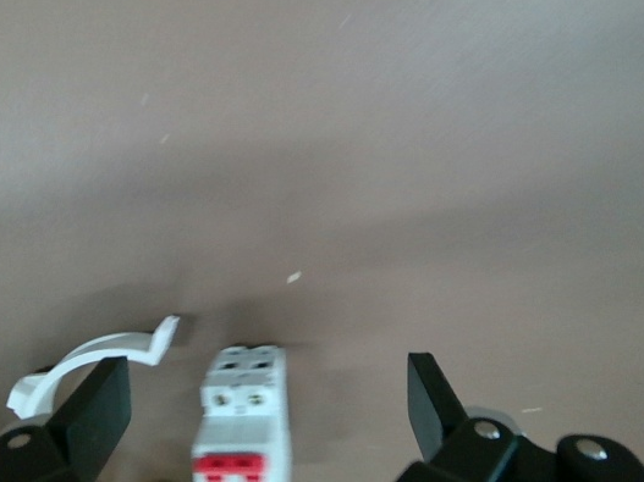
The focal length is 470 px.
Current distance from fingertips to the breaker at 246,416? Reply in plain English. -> Estimated at 87 mm.
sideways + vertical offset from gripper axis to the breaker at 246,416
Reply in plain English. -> You'd move 15 mm to the left and 59 mm down.
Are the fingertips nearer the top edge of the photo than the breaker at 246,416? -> Yes.
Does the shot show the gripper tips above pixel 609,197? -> No.
